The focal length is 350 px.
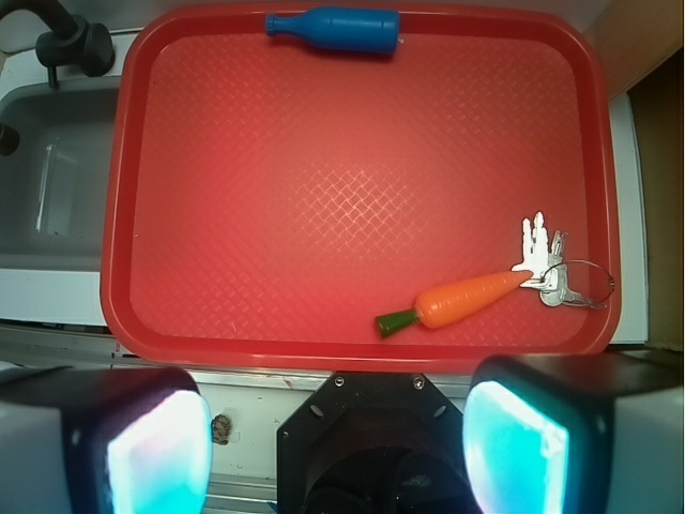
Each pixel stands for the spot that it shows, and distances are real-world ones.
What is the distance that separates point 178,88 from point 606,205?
14.84 inches

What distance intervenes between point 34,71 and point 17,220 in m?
0.15

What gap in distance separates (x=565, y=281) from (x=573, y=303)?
0.76 inches

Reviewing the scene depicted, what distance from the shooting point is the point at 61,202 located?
0.30m

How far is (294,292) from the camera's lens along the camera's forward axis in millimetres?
287

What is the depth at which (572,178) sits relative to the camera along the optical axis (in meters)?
0.29

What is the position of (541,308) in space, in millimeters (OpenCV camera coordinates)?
(174, 38, 278)

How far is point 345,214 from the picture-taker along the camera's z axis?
0.29 metres

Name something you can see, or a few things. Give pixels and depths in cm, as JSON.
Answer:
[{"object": "carrot", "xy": [463, 299], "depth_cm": 26.6}, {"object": "keys", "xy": [545, 262], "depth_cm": 27.9}]

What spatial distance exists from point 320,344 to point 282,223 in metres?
0.10

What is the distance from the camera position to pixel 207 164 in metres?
0.30

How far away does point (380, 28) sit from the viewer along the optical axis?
277 millimetres

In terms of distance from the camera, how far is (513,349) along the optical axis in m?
0.27

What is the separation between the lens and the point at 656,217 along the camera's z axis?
0.28m

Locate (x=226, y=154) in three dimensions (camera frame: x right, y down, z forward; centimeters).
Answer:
(-8.4, -9.2, 29.8)
